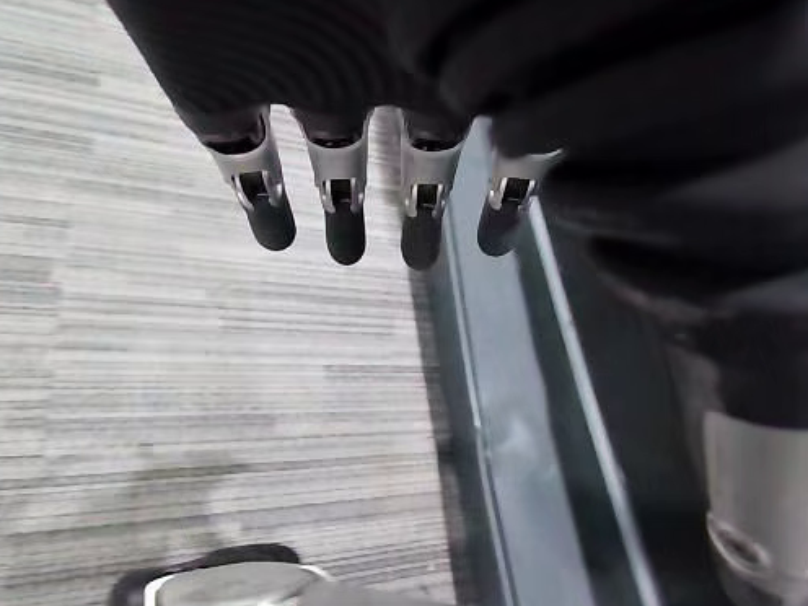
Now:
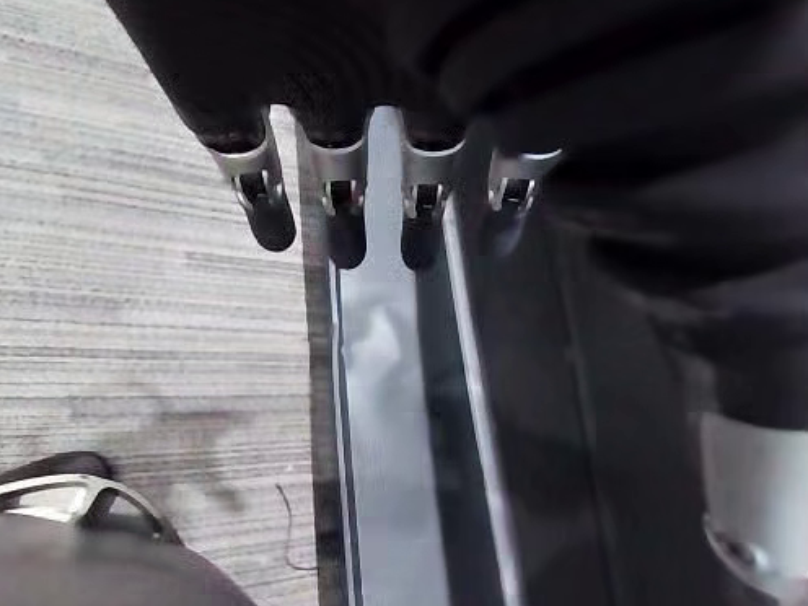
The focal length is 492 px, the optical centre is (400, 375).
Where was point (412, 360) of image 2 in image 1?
[550, 457]
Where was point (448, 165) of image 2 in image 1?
on the gripper
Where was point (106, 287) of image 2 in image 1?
[262, 405]
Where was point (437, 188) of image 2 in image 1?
on the gripper
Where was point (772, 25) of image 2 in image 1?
on the gripper
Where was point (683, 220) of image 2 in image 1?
on the gripper
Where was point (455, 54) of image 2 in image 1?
on the gripper
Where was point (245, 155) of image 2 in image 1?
on the gripper
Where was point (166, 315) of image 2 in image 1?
[313, 425]
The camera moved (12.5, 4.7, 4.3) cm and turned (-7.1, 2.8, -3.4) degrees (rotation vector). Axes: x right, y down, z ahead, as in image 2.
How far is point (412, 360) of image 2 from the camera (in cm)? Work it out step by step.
Match in image 1: (550, 457)
Lens distortion: small
Without the rotation = (550, 457) rotated by (7.1, -2.8, 3.4) degrees = (519, 402)
Parallax in x = 519 - 412 = 107 px
Pixels from centre = 519 - 400 = 119 px
Depth = (focal length * move right - pixels from centre * move ahead) / parallax = (492 * 12.5 - 119 * 4.3) / 107 = (6150 - 511.7) / 107 = 5638.3 / 107 = 52.7 cm
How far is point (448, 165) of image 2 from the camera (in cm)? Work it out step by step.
Match in image 1: it moves with the camera, so can't triangulate
Estimated depth ≈ 12.9 cm
